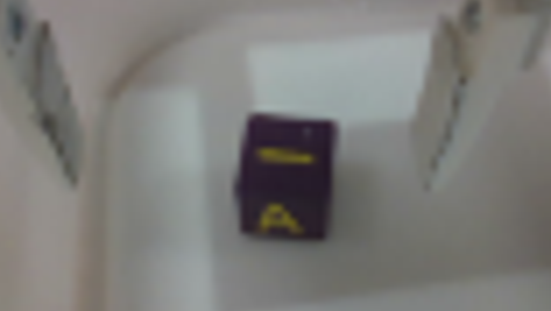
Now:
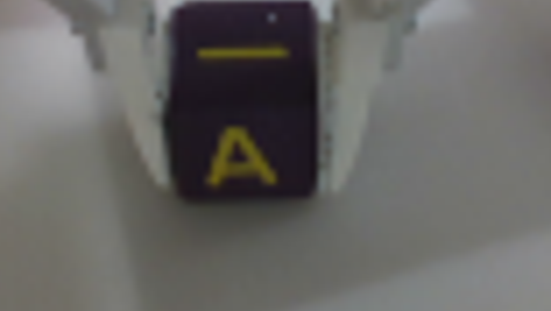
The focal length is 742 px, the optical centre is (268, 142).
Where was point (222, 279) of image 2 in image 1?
[261, 276]
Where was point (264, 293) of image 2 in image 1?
[285, 289]
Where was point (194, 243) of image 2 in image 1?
[247, 251]
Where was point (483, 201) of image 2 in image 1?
[435, 248]
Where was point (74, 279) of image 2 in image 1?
[174, 264]
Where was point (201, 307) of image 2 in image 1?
[246, 292]
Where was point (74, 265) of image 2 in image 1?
[174, 255]
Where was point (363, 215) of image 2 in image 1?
[355, 247]
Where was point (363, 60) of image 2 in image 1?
[357, 164]
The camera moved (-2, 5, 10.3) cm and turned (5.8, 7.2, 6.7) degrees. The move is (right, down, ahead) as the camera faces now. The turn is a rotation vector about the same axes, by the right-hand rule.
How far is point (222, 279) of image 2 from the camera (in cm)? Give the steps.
Same point in image 1: (261, 276)
Lens distortion: small
With the camera's turn undone = (261, 276) rotated by (-5.8, -7.2, -6.7) degrees = (187, 362)
Parallax in y = 362 - 279 = 83 px
Pixels from centre = 362 - 142 = 220 px
Depth = (focal length * move down - pixels from centre * move ahead) / parallax = (742 * 5 - 220 * 10.3) / 83 = (3710 - 2266) / 83 = 1444 / 83 = 17.4 cm
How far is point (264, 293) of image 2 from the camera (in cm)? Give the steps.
Same point in image 1: (285, 289)
Lens distortion: small
With the camera's turn undone = (285, 289) rotated by (-5.8, -7.2, -6.7) degrees = (213, 372)
Parallax in y = 372 - 293 = 79 px
Pixels from centre = 372 - 142 = 230 px
Depth = (focal length * move down - pixels from centre * move ahead) / parallax = (742 * 5 - 230 * 10.3) / 79 = (3710 - 2369) / 79 = 1341 / 79 = 17.0 cm
